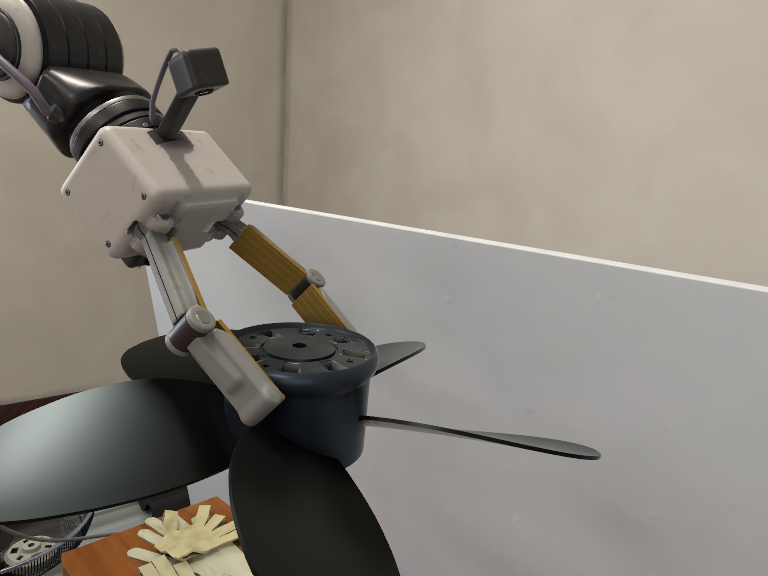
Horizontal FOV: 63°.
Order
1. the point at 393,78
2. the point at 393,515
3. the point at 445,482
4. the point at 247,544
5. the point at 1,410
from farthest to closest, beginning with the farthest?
the point at 1,410 > the point at 393,78 > the point at 393,515 > the point at 445,482 > the point at 247,544

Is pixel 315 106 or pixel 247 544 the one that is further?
pixel 315 106

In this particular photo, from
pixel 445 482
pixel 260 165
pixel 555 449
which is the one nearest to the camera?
pixel 555 449

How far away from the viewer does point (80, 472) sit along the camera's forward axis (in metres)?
0.335

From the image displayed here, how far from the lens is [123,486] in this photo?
33.5 centimetres

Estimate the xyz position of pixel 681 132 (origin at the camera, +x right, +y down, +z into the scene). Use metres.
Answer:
(0.615, -0.321, 1.304)

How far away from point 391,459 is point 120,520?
3.929ft

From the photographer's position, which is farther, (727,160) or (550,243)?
(550,243)

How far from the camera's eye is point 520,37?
1.609 m

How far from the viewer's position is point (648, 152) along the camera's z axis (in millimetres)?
1365

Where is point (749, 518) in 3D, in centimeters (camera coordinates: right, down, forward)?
(34.5, 21.8, 59.6)

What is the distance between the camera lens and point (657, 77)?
1.333 meters

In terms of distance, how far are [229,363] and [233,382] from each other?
10mm

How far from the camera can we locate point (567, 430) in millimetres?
693

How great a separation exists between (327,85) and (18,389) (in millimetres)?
1553

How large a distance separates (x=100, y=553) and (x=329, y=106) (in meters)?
1.774

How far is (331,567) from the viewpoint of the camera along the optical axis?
0.272m

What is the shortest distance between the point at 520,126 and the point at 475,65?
0.244m

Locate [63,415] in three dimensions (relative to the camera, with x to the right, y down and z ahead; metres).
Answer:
(-0.183, 0.073, 0.361)

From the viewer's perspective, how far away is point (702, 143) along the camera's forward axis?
1.272 m

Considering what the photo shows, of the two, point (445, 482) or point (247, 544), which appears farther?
point (445, 482)

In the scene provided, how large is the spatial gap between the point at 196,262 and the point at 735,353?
798 millimetres

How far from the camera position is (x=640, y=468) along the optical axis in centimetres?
65.1
